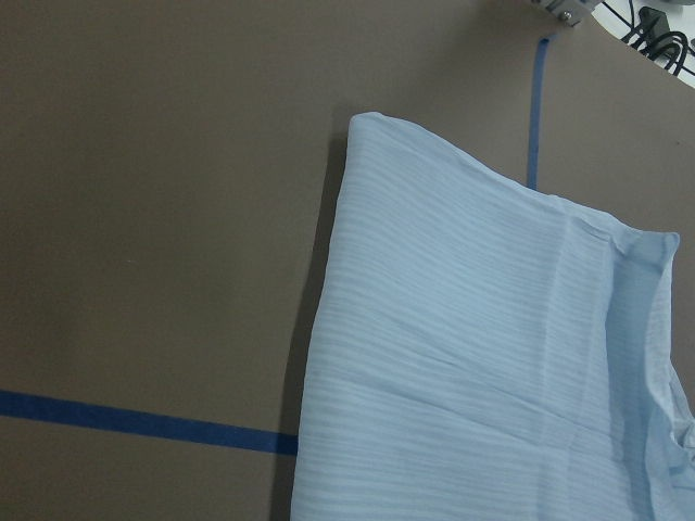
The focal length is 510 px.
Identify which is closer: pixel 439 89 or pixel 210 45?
pixel 210 45

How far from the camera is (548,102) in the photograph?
0.409m

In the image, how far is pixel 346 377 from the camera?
0.900 feet

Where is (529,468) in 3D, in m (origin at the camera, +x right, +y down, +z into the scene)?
(0.114, 0.129, 0.318)

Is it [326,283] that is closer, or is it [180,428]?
[180,428]

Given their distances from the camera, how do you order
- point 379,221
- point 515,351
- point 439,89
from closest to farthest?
point 379,221, point 515,351, point 439,89

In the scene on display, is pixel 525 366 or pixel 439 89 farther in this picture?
pixel 439 89

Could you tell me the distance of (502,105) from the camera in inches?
15.12

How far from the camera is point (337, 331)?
0.277 meters

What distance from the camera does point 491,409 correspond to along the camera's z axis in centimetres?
31.7

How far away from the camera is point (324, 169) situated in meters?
0.303

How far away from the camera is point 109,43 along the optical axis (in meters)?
0.261

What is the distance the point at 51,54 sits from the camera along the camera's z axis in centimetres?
24.7

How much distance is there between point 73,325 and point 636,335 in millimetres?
391

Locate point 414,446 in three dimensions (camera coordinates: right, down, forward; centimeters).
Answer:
(3.7, 10.4, 28.6)

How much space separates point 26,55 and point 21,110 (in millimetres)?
29

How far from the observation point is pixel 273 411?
10.16 inches

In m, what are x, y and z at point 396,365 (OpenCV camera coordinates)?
(0.028, 0.059, 0.292)

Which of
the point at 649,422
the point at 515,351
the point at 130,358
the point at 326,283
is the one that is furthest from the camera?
the point at 649,422

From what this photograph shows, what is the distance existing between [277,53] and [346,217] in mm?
109

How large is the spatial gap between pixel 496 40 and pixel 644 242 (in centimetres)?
20.2

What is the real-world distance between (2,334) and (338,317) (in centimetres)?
15.6

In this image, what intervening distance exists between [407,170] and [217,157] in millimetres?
118
